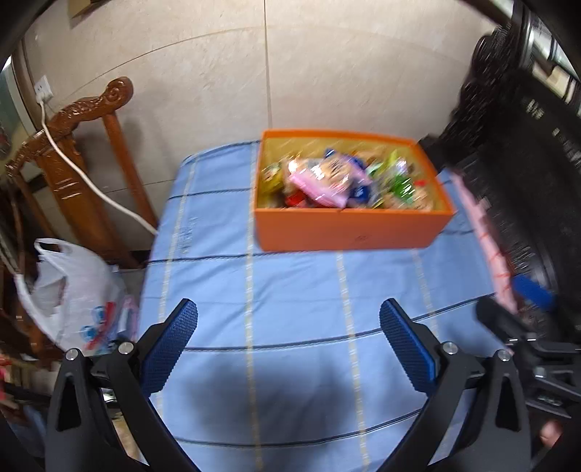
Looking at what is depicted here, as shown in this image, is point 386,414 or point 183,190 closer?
point 386,414

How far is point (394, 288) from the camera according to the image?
0.349 meters

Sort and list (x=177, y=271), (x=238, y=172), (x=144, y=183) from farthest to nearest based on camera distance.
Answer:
(x=144, y=183)
(x=238, y=172)
(x=177, y=271)

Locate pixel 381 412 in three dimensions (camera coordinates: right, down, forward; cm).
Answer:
(14.3, 26.3, 23.8)

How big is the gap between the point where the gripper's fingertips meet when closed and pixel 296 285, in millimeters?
232

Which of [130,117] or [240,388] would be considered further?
[130,117]

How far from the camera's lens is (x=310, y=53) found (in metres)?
0.341

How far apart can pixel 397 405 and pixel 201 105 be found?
705mm

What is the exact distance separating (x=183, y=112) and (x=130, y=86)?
7.25 inches

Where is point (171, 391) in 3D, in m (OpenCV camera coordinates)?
(-0.182, 0.242, 0.255)

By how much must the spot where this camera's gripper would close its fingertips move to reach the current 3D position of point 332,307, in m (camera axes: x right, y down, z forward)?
(0.072, 0.074, 0.207)

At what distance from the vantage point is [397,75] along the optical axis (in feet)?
1.199

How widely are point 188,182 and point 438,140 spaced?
2.071 ft

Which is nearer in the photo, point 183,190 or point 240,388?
point 240,388

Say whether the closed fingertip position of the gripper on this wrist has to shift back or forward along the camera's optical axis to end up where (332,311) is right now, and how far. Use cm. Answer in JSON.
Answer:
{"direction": "forward", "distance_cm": 20.3}

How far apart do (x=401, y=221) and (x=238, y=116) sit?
42.5 cm

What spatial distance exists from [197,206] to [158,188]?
30.9 cm

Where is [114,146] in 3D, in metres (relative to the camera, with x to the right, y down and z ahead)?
(-0.353, -0.188, 0.325)

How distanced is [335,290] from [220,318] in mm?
192

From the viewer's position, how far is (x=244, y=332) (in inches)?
12.46

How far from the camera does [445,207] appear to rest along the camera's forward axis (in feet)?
1.051

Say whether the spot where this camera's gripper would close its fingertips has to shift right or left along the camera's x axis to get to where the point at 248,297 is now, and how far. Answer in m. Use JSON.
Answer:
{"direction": "left", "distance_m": 0.063}

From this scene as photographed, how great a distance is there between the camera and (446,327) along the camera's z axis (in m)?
0.300

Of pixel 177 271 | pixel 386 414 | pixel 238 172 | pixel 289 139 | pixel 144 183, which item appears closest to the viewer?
pixel 386 414

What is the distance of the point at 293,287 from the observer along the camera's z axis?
1.169ft

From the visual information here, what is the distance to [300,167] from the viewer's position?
306 millimetres

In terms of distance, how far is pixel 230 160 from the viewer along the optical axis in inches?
20.76
